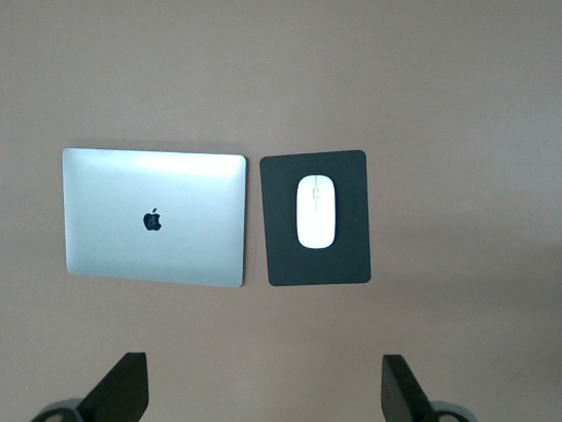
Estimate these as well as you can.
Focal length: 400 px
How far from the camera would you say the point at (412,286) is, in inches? 24.6 in
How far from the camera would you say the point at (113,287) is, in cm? 67.9 cm
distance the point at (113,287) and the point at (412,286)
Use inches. 19.5 in
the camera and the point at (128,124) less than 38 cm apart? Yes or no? no
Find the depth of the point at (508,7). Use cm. 57.0 cm
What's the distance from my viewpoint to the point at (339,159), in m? 0.616 m
